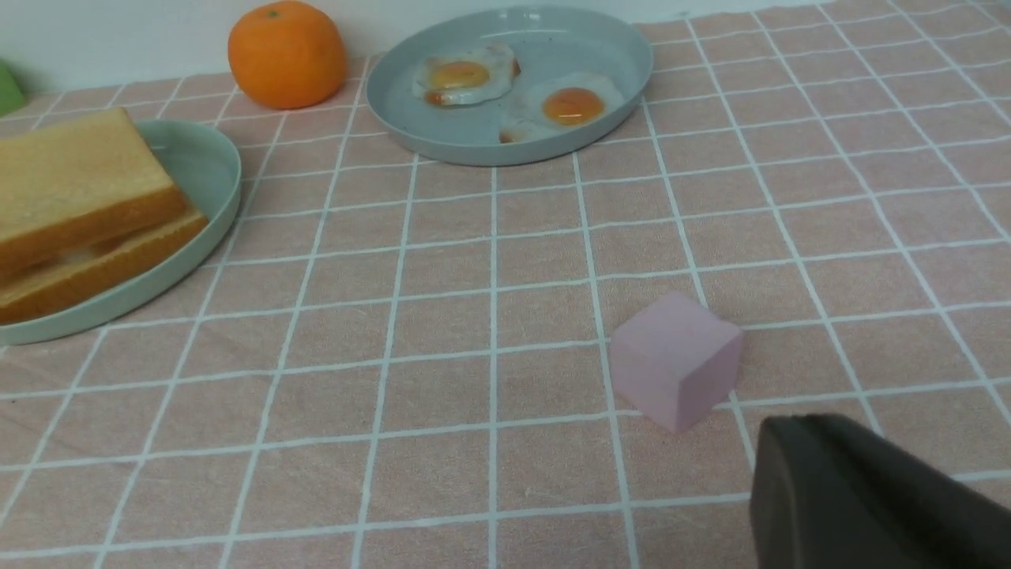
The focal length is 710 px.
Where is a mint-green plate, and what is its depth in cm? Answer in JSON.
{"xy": [194, 151], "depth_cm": 45.3}
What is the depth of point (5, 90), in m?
0.53
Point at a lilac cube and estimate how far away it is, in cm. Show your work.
Position in the image: (675, 346)
Opposite edges: (643, 412), (705, 309)
Apparent span = sqrt((705 - 643)^2 + (412 - 309)^2) = 120 px
Actual span: about 4.6 cm
Distance = focal length * actual span / apparent span = 710 * 4.6 / 120 = 27.2 cm
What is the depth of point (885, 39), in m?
0.48
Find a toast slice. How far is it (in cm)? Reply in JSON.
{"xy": [89, 190], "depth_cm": 36.3}
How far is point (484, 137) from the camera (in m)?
0.44
